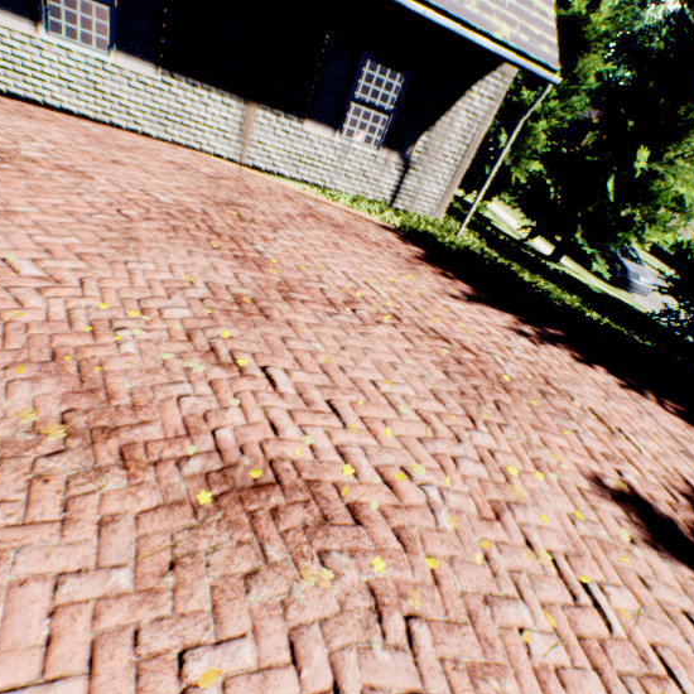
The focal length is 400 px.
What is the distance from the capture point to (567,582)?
9.46ft

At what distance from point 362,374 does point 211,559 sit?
6.91ft

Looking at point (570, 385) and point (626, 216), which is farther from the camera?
point (626, 216)

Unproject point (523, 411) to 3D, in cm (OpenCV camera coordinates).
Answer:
(186, 68, 431)

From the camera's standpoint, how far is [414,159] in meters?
8.68

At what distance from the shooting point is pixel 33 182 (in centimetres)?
484

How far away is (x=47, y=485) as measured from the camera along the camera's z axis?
226cm

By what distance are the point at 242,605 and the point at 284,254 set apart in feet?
14.0

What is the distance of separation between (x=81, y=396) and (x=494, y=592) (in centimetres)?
301

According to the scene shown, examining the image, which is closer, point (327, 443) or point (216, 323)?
point (327, 443)

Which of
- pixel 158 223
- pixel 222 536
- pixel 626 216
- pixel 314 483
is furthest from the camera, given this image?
pixel 626 216

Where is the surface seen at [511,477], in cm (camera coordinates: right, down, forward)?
(139, 110, 348)

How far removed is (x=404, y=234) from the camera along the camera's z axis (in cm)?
767

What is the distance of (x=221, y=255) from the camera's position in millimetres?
4912

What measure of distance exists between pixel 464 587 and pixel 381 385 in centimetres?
176

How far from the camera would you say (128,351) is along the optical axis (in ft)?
10.6

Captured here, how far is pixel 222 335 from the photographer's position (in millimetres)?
3703

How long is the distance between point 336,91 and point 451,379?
6.24m

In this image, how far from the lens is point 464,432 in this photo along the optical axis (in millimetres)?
3710

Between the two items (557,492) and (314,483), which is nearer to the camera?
(314,483)

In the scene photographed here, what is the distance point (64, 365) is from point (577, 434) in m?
4.80

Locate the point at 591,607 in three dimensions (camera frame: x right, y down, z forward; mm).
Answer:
(1643, 1751, 2800)

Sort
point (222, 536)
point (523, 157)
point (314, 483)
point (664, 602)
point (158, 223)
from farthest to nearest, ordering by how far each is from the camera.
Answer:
point (523, 157), point (158, 223), point (664, 602), point (314, 483), point (222, 536)
